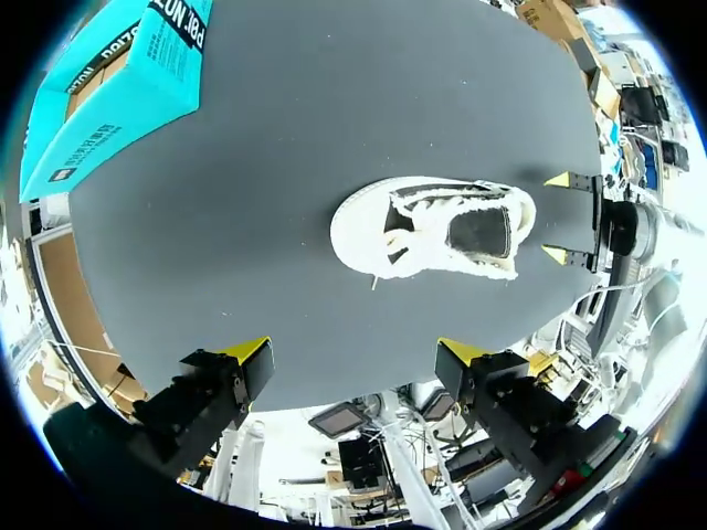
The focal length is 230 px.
**How far is the shoe at (436, 225) to the spot at (265, 77)?**
24.9cm

**How much more distant from the viewpoint is the spot at (420, 294) than the shoe at (436, 225)?**
11.3cm

**I'd like the distance from the camera to the spot at (499, 241).**
18.8cm

**nearer the camera? the spot at (314, 313) or the spot at (263, 130)**
the spot at (263, 130)

**Give the depth of the spot at (441, 293) relative to the camera.**
30.7cm

**What is the Euclidean distance between the spot at (356, 265) and the spot at (420, 294)?**
11.2cm

